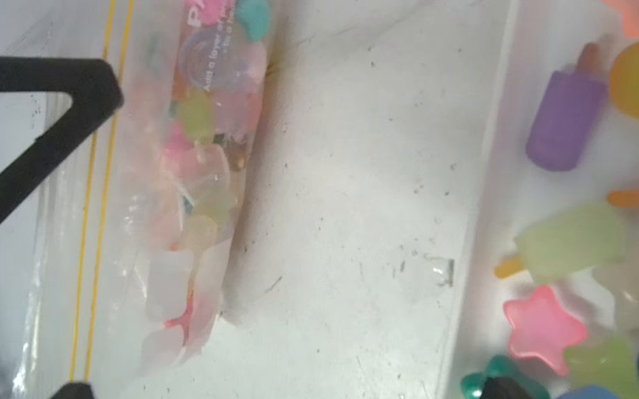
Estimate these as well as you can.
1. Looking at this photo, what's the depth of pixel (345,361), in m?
Approx. 0.198 meters
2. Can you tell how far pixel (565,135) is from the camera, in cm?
Approx. 14.3 centimeters
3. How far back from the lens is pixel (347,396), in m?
Approx. 0.198 meters
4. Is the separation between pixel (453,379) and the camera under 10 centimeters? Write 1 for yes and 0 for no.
0
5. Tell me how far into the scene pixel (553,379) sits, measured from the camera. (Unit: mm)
Approx. 145 millimeters
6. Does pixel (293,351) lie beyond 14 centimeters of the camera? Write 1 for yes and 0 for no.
1
